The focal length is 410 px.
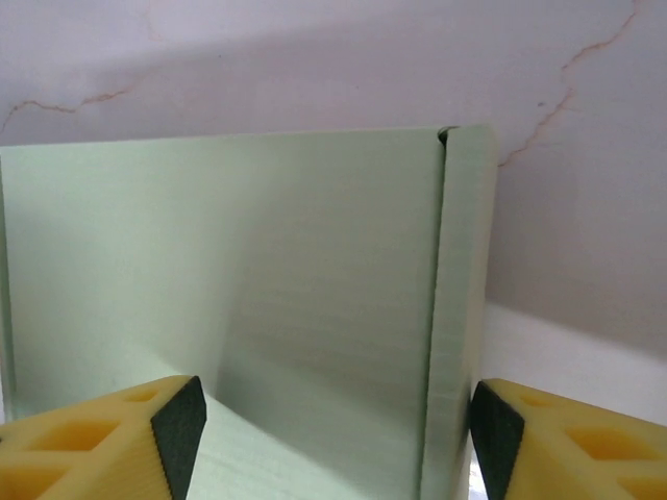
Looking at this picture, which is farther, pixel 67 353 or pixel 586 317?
pixel 67 353

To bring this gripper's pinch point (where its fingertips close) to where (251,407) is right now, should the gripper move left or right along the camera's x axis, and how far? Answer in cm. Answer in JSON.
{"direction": "left", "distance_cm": 2.1}

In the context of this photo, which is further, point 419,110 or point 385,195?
point 419,110

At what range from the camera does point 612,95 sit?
0.320 ft

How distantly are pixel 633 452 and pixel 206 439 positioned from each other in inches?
3.75

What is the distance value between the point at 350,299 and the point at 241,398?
0.040 metres

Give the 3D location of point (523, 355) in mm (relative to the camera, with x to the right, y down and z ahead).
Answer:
(54, 30, 114)

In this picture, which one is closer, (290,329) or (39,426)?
(39,426)

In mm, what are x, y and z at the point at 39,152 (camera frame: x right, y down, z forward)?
(-92, -31, 128)

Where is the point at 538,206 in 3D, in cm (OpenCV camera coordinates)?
(5.4, -1.1, 10.7)

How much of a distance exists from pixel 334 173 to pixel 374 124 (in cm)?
4.2

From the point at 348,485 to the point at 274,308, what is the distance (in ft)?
0.142

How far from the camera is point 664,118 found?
0.094m

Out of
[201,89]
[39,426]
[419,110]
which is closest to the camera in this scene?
[39,426]

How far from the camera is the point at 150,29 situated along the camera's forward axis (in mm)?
147

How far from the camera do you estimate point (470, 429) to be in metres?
0.097

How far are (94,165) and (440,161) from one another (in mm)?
98

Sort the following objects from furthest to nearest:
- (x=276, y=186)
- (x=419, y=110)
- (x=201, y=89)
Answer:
1. (x=201, y=89)
2. (x=419, y=110)
3. (x=276, y=186)

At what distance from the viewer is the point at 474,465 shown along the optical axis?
0.121m

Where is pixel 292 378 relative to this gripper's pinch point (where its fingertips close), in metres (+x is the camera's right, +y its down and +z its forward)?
(-0.010, -0.004, 0.001)

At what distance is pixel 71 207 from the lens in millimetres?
124

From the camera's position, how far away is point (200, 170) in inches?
3.99

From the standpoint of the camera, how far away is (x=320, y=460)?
9.4 centimetres

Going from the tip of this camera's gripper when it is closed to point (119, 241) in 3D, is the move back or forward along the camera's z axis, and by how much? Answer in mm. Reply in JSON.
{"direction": "forward", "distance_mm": 22}

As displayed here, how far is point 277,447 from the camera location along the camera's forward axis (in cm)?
9.8

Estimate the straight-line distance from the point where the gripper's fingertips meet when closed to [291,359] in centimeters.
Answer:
1.3

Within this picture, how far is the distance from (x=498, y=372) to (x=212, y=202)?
0.092m
